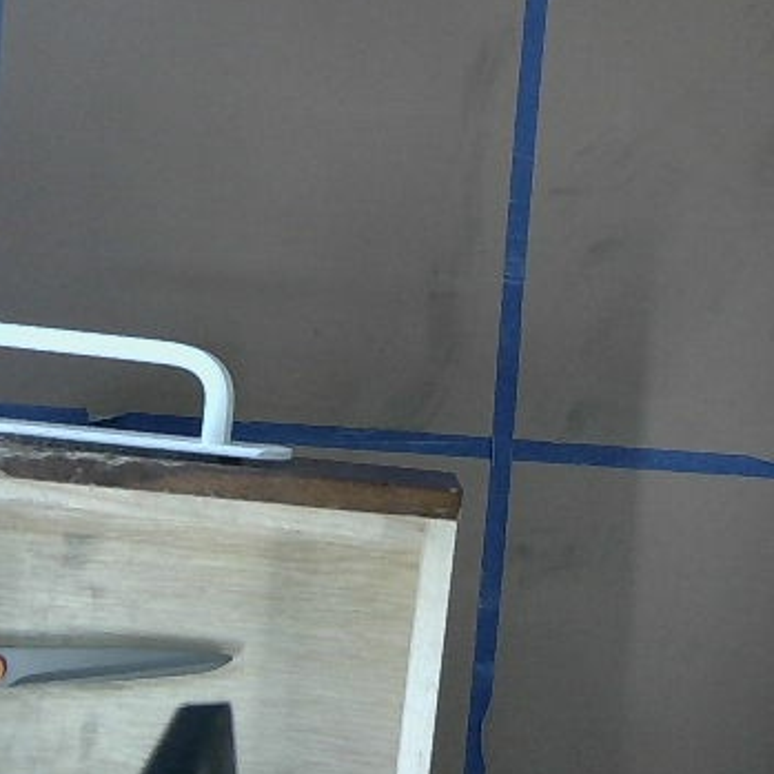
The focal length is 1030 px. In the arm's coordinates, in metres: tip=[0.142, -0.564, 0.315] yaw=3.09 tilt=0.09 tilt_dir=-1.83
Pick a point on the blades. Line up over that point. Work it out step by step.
Blades: at (83, 664)
Going straight down, the gripper lands at: (479, 467)
Error right in the picture ~ -0.141 m
Error up in the picture ~ -0.050 m
Picture right, in the arm's axes = (cos(yaw), sin(yaw)) = (cos(3.09), sin(3.09)) = (-0.999, 0.052)
Picture up, in the arm's axes = (-sin(yaw), cos(yaw)) = (-0.052, -0.999)
Move = error right * picture right + error up * picture up = -0.141 * (-0.999, 0.052) + (-0.050) * (-0.052, -0.999) = (0.143, 0.043) m
Goal = tip + move = (0.142, -0.564) + (0.143, 0.043) = (0.285, -0.521) m
Distance to move = sqrt(0.143**2 + 0.043**2) = 0.149 m
Already lined up (within 0.02 m)? 0.149 >= 0.02, so no
